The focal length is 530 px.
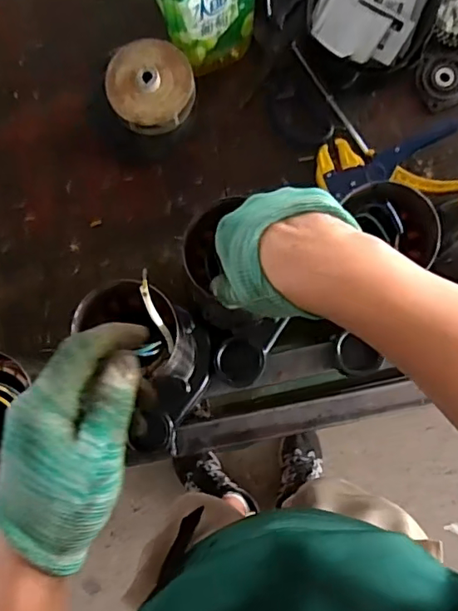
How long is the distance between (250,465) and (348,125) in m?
0.942

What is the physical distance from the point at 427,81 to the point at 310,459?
0.883m

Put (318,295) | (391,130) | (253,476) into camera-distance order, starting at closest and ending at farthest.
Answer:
(318,295), (391,130), (253,476)

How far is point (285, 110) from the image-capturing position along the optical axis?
66.4cm

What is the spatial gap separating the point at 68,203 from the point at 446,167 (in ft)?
1.470

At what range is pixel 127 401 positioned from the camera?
1.026 feet

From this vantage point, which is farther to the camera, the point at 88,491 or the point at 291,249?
the point at 291,249

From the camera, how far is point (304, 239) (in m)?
0.354

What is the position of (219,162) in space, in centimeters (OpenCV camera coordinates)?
(-1.1, -16.3, 65.8)

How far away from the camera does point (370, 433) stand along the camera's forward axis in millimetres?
1337

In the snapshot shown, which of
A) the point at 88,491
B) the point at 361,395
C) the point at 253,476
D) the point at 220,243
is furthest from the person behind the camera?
the point at 253,476

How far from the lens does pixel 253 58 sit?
67.0 cm

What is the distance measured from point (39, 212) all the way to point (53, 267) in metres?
0.068

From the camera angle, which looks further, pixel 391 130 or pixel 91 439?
pixel 391 130

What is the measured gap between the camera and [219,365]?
58.6 centimetres

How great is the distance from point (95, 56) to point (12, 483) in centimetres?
55.5

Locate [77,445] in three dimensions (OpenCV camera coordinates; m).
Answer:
(-0.085, 0.079, 0.291)

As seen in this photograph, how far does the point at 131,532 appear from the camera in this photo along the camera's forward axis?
4.427 feet

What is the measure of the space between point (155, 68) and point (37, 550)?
49.3 centimetres

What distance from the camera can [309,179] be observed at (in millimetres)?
655

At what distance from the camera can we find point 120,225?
0.649m

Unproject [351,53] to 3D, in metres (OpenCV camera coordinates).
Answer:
(0.134, -0.270, 0.630)

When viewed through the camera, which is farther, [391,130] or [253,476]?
[253,476]
